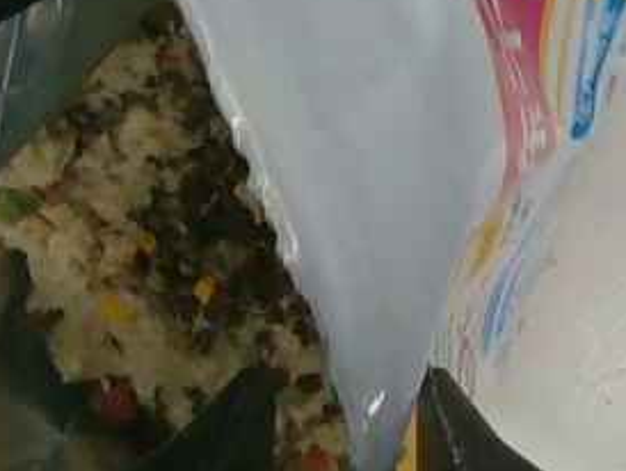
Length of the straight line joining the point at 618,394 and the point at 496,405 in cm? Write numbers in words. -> six centimetres
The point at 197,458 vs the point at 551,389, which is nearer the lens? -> the point at 197,458
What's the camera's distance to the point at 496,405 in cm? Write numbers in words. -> forty-three centimetres
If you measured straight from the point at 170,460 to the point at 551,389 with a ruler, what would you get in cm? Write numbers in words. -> thirty-four centimetres
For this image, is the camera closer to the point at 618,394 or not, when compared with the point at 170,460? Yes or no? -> no
